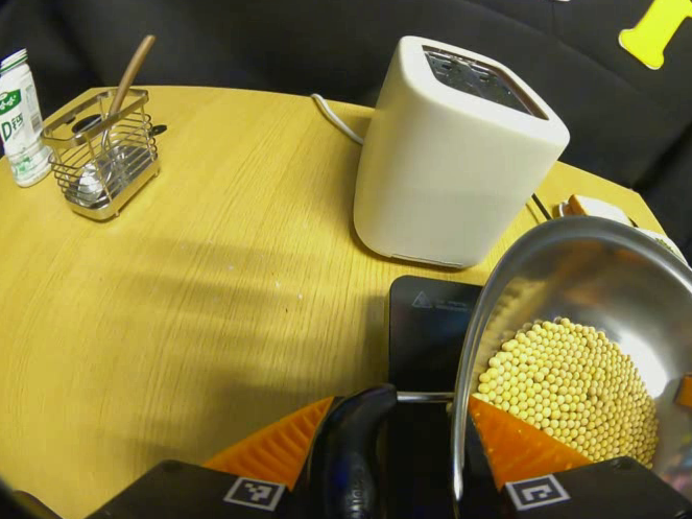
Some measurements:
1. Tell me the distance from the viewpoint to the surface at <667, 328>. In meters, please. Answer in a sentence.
The image puts the surface at <667, 328> at a depth of 0.167 metres.
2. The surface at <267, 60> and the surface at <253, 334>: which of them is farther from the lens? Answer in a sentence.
Between the surface at <267, 60> and the surface at <253, 334>, the greater distance from the camera belongs to the surface at <267, 60>.
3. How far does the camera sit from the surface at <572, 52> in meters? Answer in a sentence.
The surface at <572, 52> has a depth from the camera of 0.414 metres.
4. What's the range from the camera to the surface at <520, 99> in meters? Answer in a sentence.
Measured from the camera, the surface at <520, 99> is 0.210 metres away.
